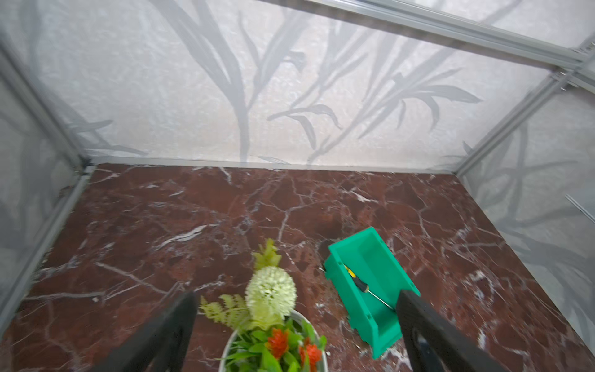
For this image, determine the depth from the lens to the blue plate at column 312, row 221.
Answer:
The camera can't see the blue plate from here.
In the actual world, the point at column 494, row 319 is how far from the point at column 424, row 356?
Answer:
60.0 cm
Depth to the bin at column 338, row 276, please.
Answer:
41.4 cm
